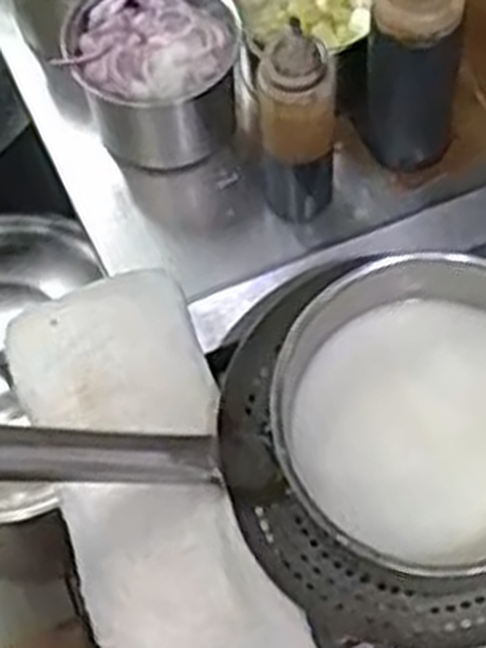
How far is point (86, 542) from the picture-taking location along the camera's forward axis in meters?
0.633

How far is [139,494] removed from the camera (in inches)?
25.23

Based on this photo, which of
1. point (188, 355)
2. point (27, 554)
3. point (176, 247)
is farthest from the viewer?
point (27, 554)

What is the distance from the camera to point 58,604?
1.395 metres

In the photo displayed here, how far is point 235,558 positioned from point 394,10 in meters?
0.334

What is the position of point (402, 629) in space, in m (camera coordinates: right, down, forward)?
(0.090, 0.173, 0.637)

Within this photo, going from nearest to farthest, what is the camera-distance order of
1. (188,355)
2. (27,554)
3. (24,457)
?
(24,457), (188,355), (27,554)

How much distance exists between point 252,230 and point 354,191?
77mm

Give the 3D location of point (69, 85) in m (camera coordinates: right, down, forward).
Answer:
(-0.131, -0.180, 0.858)

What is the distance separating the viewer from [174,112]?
0.772 meters

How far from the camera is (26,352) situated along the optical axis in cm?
69.1

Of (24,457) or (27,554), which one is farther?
(27,554)

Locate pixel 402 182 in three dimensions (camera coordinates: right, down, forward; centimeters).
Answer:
(11.3, -10.0, 79.1)

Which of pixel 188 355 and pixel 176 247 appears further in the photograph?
pixel 176 247

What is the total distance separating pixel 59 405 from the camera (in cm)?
67.2

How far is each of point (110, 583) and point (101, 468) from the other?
6.9 cm

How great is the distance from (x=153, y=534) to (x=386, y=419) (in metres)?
0.145

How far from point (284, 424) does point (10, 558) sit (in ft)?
2.975

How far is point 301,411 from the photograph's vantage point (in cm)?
62.8

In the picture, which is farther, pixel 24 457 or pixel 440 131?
pixel 440 131

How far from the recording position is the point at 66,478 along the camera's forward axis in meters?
0.614

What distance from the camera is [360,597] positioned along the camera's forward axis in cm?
64.5

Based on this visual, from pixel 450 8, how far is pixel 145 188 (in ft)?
0.859
